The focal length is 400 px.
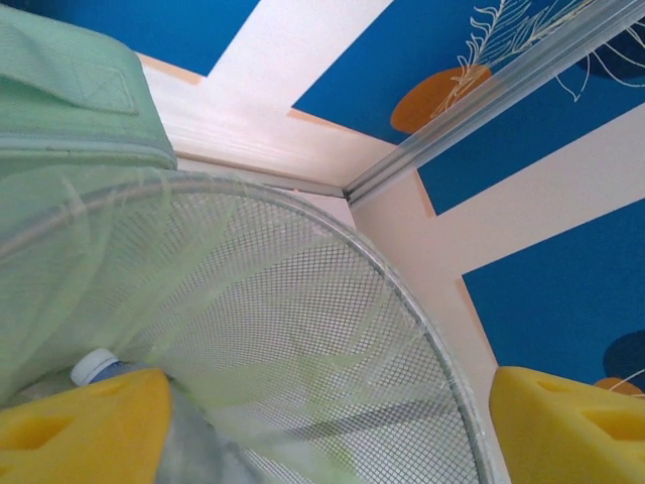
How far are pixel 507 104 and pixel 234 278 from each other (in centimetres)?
54.6

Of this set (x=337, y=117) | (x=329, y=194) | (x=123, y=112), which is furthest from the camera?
(x=329, y=194)

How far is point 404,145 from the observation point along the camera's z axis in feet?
2.318

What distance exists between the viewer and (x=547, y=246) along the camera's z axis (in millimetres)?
570

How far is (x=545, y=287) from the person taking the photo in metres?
0.570

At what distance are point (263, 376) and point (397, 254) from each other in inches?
18.52

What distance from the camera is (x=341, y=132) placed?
2.042 ft

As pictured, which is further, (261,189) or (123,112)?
(123,112)

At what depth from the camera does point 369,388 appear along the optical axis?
267 millimetres

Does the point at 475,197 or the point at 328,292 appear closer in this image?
the point at 328,292

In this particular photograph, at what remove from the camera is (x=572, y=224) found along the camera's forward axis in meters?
0.549

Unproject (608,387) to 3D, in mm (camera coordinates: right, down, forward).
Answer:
(374, 192, 514)

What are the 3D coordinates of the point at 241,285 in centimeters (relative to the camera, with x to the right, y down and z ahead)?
(-5.4, 2.9, 26.0)

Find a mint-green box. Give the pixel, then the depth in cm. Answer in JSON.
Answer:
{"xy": [60, 91], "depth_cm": 20.4}

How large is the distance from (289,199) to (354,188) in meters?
0.592

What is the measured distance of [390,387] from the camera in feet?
0.847

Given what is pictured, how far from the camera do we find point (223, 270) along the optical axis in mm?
244

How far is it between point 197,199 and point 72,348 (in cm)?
18.3
